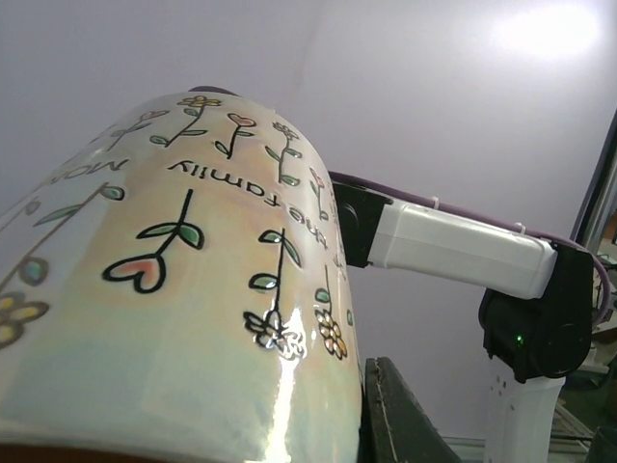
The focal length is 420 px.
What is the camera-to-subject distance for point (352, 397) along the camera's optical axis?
7.5cm

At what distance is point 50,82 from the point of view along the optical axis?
58.5cm

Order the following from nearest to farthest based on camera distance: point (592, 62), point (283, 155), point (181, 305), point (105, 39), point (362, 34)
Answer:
point (181, 305)
point (283, 155)
point (105, 39)
point (362, 34)
point (592, 62)

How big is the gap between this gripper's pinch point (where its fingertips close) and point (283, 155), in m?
0.062

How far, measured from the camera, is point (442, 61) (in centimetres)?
65.5

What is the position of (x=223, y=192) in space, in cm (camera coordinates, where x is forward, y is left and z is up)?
(8.8, 1.8, 0.8)

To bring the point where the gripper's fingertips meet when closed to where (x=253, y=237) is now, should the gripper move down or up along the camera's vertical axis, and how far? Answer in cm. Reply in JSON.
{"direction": "up", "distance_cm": 3.3}

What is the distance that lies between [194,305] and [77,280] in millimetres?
17

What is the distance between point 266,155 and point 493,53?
27.18 inches

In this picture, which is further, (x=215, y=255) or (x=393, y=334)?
(x=393, y=334)

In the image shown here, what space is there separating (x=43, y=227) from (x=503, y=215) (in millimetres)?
769

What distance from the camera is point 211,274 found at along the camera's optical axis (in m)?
0.070

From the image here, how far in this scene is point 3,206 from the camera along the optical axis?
608mm

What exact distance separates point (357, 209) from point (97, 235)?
244 millimetres

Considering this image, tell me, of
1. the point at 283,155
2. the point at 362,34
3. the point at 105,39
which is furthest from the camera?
the point at 362,34

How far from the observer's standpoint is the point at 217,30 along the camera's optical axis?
1.976ft

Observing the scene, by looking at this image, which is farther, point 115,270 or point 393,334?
point 393,334

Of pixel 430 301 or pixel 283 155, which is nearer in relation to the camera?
pixel 283 155

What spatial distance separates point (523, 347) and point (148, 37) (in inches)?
23.95

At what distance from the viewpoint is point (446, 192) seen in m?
0.705

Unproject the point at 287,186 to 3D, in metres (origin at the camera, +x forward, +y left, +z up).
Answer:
(0.104, 0.005, 0.011)

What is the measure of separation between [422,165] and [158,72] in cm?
42.8

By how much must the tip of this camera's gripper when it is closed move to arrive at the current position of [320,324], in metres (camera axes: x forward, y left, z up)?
(-0.018, 0.006, 0.017)

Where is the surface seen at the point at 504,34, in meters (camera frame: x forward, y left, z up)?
(0.657, -0.321, 0.323)

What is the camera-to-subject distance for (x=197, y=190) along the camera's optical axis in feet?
0.280

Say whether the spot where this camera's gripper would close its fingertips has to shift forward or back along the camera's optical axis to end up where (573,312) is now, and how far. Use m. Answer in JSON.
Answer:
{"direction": "forward", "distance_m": 0.263}

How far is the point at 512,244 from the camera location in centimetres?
34.6
